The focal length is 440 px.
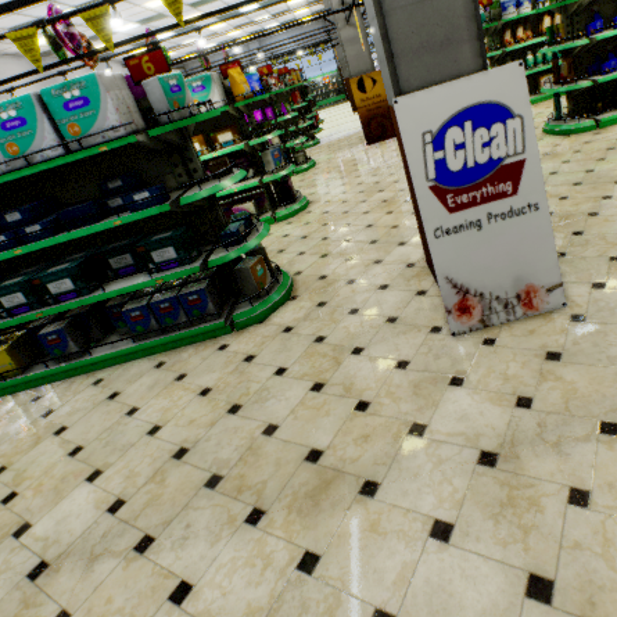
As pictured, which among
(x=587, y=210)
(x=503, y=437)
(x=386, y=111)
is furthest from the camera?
(x=386, y=111)

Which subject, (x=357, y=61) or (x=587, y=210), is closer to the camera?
(x=587, y=210)

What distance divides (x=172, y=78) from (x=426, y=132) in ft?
7.32

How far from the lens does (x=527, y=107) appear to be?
8.57 feet

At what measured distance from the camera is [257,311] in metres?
4.43

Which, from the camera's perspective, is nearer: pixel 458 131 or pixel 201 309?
pixel 458 131

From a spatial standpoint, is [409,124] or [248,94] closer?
[409,124]

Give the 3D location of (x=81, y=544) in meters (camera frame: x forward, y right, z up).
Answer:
(2.78, -1.25, -1.31)

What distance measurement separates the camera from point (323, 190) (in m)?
8.43

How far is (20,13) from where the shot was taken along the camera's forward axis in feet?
33.9

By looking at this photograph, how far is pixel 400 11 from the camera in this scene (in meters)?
2.79

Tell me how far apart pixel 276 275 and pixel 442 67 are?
2560 mm

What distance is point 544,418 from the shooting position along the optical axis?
7.56ft

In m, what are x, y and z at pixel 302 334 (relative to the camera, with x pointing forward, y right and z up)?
(3.95, -0.03, -0.22)

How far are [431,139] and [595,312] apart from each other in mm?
1631

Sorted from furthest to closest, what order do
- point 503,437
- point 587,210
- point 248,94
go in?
point 248,94 → point 587,210 → point 503,437

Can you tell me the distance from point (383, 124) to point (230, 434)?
10098mm

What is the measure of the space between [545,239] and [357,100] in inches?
374

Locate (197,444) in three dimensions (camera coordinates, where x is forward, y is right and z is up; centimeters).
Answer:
(317, -72, -90)

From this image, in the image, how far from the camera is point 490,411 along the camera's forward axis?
2480mm

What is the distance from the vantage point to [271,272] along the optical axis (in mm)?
4921

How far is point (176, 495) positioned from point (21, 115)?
3082mm

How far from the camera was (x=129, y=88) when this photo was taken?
4178 millimetres
